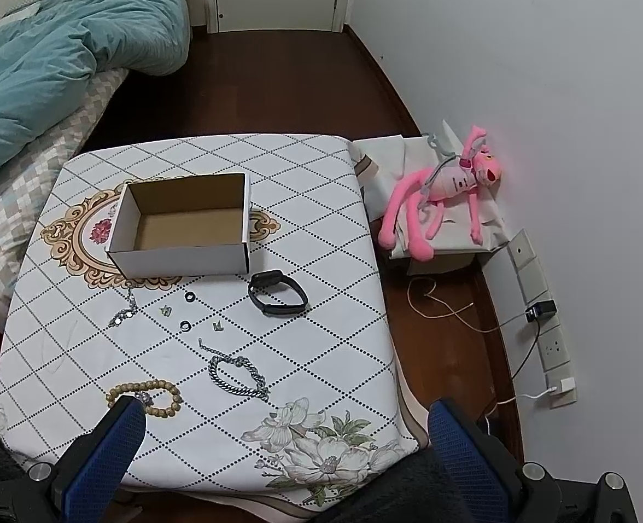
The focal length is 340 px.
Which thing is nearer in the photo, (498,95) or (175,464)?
(175,464)

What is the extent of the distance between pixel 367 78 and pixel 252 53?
2.274ft

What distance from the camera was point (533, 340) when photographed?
0.728 meters

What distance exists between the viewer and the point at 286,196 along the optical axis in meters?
0.528

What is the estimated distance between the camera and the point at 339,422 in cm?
36.1

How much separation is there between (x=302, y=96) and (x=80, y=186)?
124.4 cm

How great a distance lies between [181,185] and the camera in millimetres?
442

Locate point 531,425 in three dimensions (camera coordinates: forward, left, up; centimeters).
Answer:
(68.2, -56.6, -40.1)

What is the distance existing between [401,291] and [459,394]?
0.350m

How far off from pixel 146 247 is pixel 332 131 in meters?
1.110

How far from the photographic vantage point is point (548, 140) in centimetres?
62.4

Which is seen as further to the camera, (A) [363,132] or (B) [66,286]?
(A) [363,132]

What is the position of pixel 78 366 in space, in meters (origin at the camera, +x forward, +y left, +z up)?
(0.341, 0.316, -0.130)

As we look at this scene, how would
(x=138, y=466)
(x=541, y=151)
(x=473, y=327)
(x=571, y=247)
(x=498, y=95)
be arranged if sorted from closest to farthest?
(x=138, y=466) < (x=571, y=247) < (x=541, y=151) < (x=498, y=95) < (x=473, y=327)

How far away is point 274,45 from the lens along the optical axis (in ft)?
6.010

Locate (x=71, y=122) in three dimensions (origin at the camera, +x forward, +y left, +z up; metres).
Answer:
(0.595, 0.579, 0.360)

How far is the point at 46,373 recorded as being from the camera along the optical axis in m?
0.325

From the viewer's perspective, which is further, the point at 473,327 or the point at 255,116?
the point at 255,116

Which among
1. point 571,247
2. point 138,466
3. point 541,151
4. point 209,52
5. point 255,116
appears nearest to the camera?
point 138,466

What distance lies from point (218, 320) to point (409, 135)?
129.1 centimetres

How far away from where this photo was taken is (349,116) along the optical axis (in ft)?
4.762

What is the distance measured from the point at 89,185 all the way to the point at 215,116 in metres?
0.978

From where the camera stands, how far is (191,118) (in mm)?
1323
